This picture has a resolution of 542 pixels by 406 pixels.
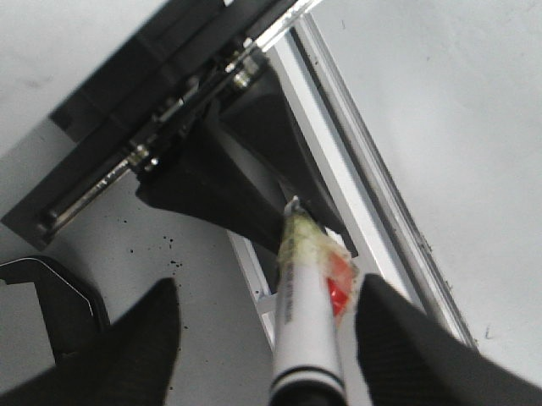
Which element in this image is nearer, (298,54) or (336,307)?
(336,307)

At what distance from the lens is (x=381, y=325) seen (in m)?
0.087

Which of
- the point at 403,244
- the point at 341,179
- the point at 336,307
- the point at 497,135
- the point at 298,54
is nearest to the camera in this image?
the point at 336,307

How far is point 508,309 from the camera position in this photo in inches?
8.42

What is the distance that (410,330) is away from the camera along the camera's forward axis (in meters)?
0.084

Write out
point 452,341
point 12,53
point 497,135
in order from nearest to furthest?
point 12,53 → point 452,341 → point 497,135

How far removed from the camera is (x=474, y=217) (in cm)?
21.6

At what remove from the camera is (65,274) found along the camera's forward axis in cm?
92.2

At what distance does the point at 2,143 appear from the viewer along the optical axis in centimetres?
6.2

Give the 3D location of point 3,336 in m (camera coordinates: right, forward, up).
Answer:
(-0.458, 0.706, -0.240)

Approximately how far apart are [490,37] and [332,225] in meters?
0.109

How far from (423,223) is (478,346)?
0.076 metres

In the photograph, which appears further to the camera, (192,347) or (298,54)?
(298,54)

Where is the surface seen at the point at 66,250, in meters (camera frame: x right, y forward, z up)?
(-0.498, 1.002, -0.136)

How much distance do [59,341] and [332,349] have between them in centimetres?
89.0

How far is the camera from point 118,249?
104.4 centimetres

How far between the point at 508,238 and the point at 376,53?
0.126 metres

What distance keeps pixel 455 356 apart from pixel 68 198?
132 mm

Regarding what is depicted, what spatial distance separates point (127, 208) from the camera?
3.578 ft

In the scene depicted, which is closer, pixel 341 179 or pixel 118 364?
pixel 118 364

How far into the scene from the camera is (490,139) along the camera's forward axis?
0.195 metres

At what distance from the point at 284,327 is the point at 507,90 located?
0.491 ft

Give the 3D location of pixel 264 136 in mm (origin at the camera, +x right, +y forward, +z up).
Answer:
(-3, 137, 19)
